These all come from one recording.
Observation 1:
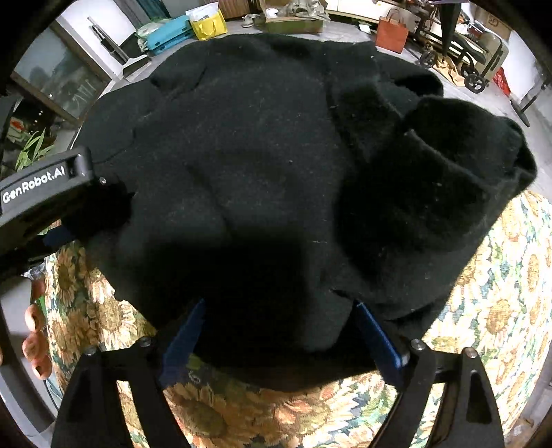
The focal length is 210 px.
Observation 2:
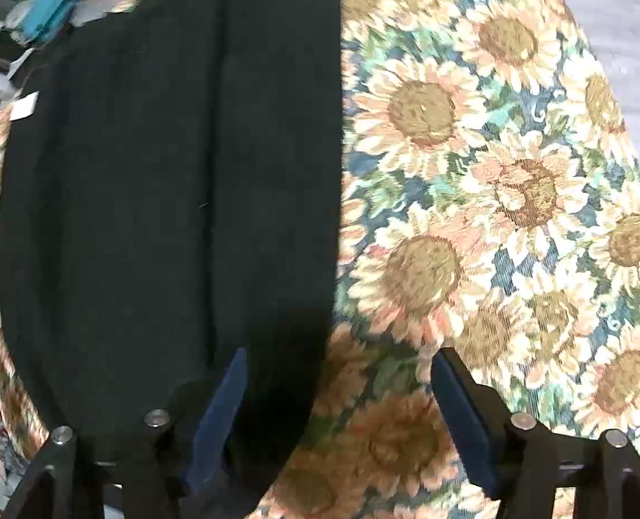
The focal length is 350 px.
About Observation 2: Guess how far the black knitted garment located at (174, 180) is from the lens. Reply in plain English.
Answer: From where the picture was taken, the black knitted garment located at (174, 180) is about 168 mm away.
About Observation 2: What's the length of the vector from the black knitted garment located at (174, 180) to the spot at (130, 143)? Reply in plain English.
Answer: Taking depth into account, the black knitted garment located at (174, 180) and the spot at (130, 143) are 44 mm apart.
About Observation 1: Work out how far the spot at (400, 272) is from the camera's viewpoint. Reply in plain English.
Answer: The range from the camera to the spot at (400, 272) is 90 mm.
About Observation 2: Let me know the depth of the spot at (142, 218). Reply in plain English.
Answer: The estimated depth of the spot at (142, 218) from the camera is 169 mm.
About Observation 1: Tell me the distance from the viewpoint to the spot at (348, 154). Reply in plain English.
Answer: The spot at (348, 154) has a depth from the camera of 106 mm.
